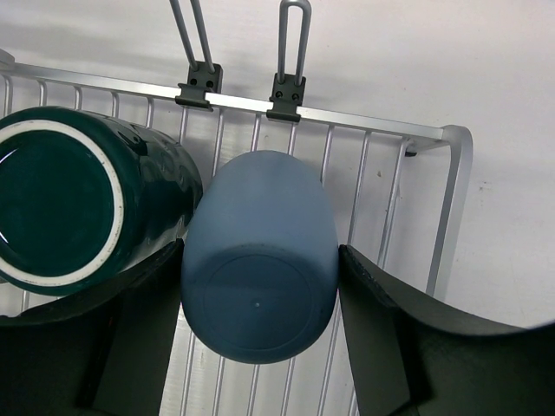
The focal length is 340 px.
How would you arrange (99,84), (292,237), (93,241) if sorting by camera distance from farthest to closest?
1. (99,84)
2. (93,241)
3. (292,237)

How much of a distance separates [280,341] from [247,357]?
1.4cm

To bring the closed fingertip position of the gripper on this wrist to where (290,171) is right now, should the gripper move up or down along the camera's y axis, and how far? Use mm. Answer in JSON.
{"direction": "up", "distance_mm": 35}

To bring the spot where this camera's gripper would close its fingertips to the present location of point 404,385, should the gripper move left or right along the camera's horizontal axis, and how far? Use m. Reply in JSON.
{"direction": "right", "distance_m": 0.033}

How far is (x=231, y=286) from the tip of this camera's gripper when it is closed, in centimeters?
3.7

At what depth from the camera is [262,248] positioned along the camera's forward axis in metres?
0.111

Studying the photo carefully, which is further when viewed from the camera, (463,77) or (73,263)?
(463,77)

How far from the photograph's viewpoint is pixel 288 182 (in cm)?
13.8

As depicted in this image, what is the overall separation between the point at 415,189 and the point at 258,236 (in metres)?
0.193

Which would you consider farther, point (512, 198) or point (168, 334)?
point (512, 198)

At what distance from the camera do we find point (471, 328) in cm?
6.3

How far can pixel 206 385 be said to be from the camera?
0.283 meters

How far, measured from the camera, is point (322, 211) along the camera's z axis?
0.135 metres

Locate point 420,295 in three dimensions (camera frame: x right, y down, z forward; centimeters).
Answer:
(3.9, 2.3, 9.0)

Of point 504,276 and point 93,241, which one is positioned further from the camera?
point 504,276

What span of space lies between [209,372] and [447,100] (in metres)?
0.289

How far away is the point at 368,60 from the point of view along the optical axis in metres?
0.256

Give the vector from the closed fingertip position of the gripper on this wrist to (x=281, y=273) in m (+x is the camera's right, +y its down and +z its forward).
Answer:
(0.008, 0.003, -0.036)

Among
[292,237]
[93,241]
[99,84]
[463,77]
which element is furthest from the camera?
[463,77]

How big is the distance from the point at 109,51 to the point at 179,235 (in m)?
0.168

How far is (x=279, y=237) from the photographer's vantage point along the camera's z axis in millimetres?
113

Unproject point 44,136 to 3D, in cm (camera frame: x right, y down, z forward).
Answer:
(-9.4, -3.0, 13.6)

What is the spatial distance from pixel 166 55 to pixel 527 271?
1.089 feet

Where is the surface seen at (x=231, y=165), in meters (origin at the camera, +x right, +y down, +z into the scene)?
(-0.021, -0.021, 0.158)

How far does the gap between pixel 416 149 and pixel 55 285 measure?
0.758 ft

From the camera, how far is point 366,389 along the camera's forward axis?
0.335 feet

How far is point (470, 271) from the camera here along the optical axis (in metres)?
0.270
